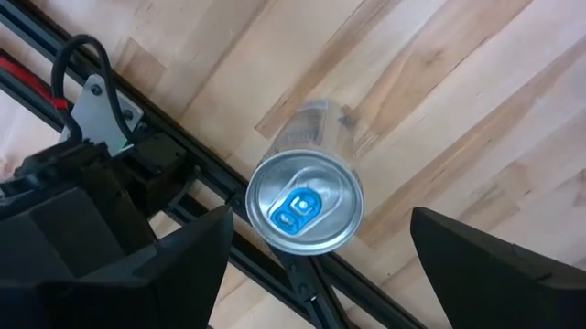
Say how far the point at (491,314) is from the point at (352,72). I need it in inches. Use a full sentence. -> Going straight from the point at (491,314) to the point at (352,72) covers 7.8 in.
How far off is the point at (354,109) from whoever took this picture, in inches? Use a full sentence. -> Judging by eye, the point at (354,109) is 9.6 in from the camera.
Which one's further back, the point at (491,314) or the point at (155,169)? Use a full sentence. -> Of the two, the point at (491,314) and the point at (155,169), the farther is the point at (155,169).
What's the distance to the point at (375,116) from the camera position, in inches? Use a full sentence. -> The camera is separated from the point at (375,116) by 9.6 in.
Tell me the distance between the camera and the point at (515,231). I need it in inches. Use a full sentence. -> In this image, the depth of the point at (515,231) is roughly 10.5 in.
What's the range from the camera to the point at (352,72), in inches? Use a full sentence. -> In this image, the depth of the point at (352,72) is roughly 9.2 in.
